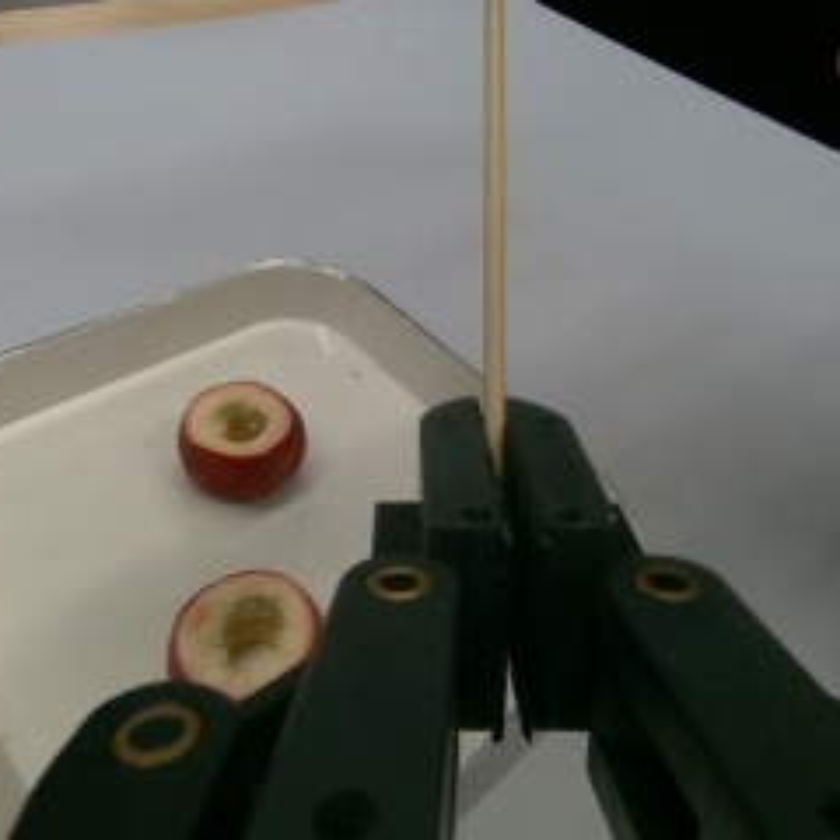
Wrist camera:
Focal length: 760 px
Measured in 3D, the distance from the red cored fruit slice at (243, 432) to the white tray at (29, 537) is 5.6 cm.
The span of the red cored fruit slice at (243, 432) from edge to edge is 3.0 cm.
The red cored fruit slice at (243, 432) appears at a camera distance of 19.4 cm.
